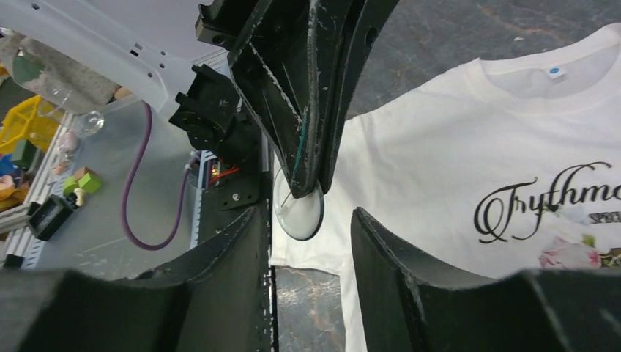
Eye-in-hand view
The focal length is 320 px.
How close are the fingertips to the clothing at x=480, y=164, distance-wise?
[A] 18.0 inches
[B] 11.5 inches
B
